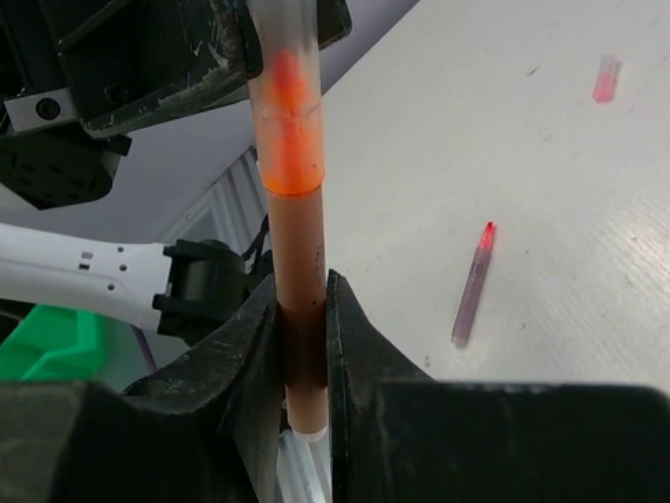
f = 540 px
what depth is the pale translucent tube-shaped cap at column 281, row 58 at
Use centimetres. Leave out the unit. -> 8.3
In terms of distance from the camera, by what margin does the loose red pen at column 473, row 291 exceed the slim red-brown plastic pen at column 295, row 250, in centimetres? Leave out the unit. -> 32.9
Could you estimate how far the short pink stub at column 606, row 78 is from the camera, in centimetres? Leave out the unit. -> 44.0
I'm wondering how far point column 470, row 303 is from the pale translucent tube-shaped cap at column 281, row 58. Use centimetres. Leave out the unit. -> 37.9
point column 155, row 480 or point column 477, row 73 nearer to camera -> point column 155, row 480
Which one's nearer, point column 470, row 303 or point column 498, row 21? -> point column 470, row 303
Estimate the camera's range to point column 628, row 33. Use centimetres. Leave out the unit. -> 44.3
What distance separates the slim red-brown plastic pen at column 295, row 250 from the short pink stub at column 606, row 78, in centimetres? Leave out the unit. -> 42.9
